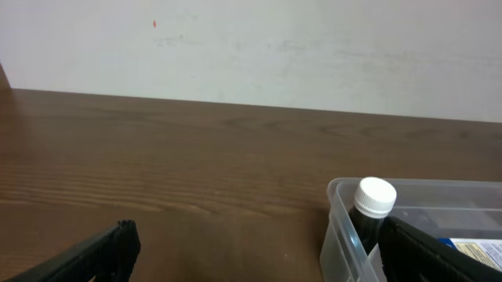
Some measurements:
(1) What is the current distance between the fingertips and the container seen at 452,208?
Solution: 10.9 inches.
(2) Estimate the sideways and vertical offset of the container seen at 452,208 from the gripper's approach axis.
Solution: Right: 8.4 inches, down: 4.4 inches.
